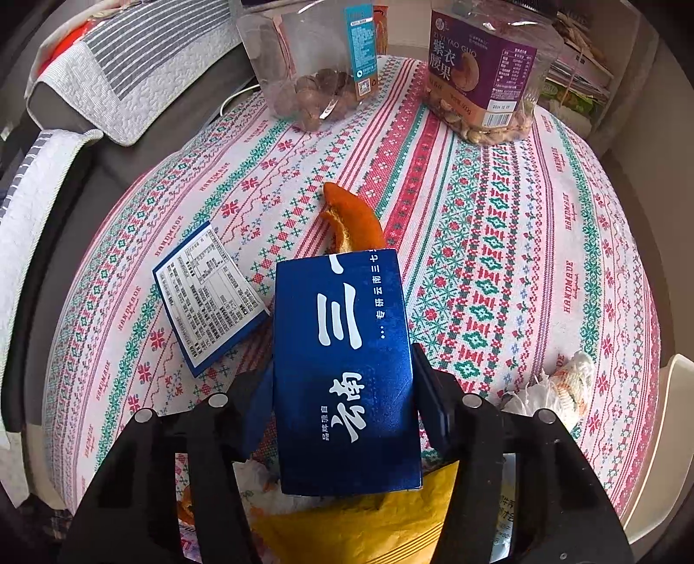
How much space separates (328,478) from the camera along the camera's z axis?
0.269 feet

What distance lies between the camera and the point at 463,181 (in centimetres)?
18.4

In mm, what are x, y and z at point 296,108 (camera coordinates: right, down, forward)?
(-49, -166, 211)

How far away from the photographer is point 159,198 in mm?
212

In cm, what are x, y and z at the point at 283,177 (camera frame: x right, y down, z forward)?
(-5.1, -8.6, 19.9)

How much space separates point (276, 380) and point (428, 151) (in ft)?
0.668

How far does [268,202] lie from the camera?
189mm

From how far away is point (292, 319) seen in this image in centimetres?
10.9

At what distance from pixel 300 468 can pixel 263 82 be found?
297 millimetres

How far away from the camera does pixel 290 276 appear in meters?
0.117

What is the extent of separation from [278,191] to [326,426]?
167mm

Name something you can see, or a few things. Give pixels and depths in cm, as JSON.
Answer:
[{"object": "blue box", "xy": [347, 369], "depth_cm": 10.0}, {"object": "counter", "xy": [499, 243], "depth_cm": 16.5}]

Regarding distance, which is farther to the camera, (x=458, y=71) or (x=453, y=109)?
(x=453, y=109)

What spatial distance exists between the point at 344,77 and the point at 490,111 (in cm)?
12.8

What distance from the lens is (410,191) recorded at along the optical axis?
0.186m

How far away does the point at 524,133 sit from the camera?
7.70 inches

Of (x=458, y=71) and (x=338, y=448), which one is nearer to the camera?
(x=338, y=448)
